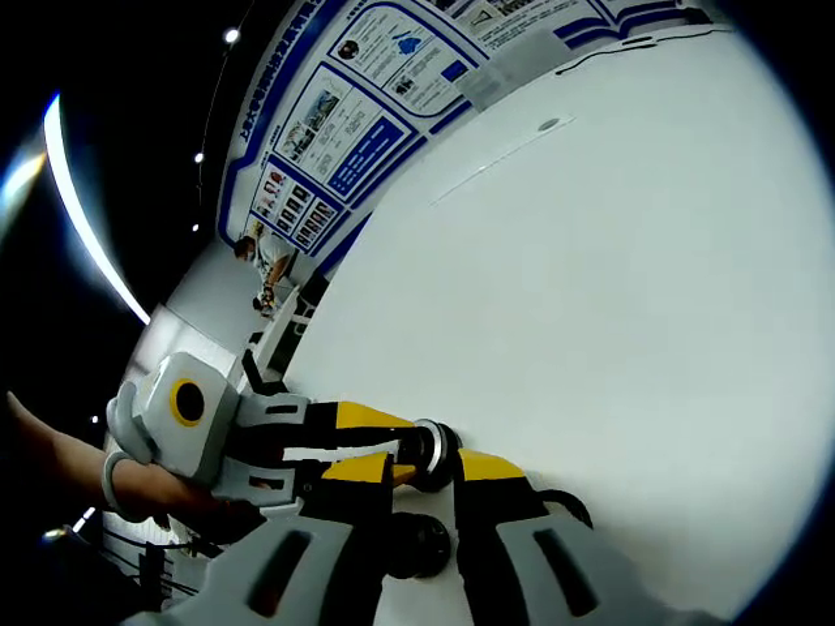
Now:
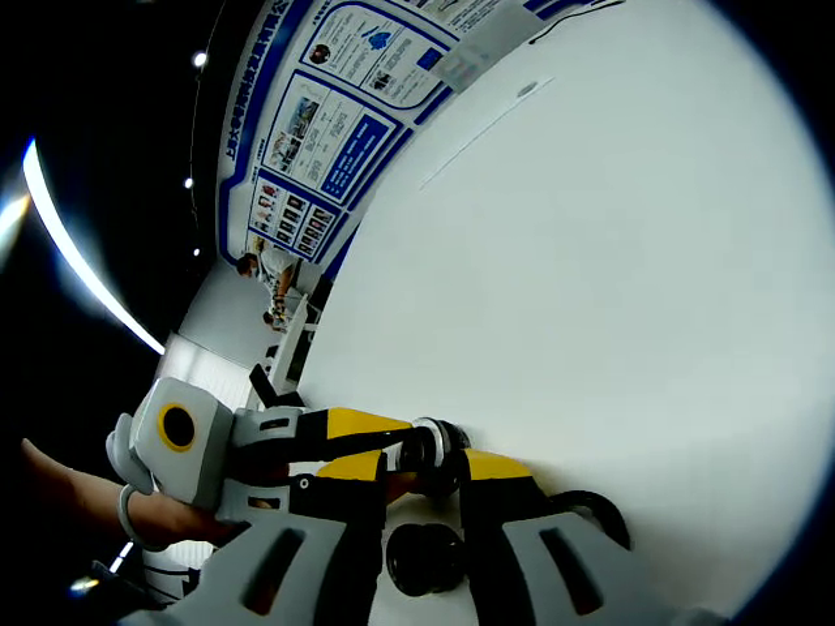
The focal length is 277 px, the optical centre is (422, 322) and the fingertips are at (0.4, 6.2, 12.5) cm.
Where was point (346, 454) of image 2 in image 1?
[350, 446]
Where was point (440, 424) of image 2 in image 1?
[439, 426]
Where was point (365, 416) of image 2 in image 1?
[373, 412]
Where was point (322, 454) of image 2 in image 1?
[326, 442]
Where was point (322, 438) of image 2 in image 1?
[330, 428]
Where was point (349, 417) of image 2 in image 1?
[358, 411]
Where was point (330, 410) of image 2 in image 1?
[340, 402]
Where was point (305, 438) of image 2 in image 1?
[312, 426]
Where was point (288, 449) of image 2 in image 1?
[295, 434]
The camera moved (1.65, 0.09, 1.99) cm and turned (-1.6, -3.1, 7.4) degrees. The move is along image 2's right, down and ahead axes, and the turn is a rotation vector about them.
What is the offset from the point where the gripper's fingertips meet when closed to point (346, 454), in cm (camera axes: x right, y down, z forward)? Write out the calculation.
In image 1: (350, 446)
Lens distortion: too large to triangulate
Depth ≈ 13.6 cm
Right of the camera ≈ -4.2 cm
Down from the camera ≈ 7.3 cm
Offset = (right, down, depth) − fingertips = (-4.2, 7.3, 13.6) − (0.4, 6.2, 12.5) = (-4.6, 1.1, 1.1) cm
Would the fingertips close on that exact spot? maybe
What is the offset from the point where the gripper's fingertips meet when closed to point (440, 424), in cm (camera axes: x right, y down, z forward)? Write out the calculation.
In image 1: (439, 426)
Lens distortion: small
Corrected for the turn = (439, 426) rotated by (1.6, 3.1, -7.4) degrees = (467, 414)
Parallax in x = 467 − 440 = 27 px
Pixels from centre = 467 − 422 = 45 px
Depth = (focal length × move right − pixels from centre × move ahead) / parallax = (277 × 1.65 − 45 × 1.99) / 27 = (457.05 − 89.55) / 27 = 367.5 / 27 = 13.6 cm
Right of the camera ≈ 0.9 cm
Down from the camera ≈ 5.3 cm
Offset = (right, down, depth) − fingertips = (0.9, 5.3, 13.6) − (0.4, 6.2, 12.5) = (0.5, -0.9, 1.1) cm
Would the fingertips close on that exact spot? maybe
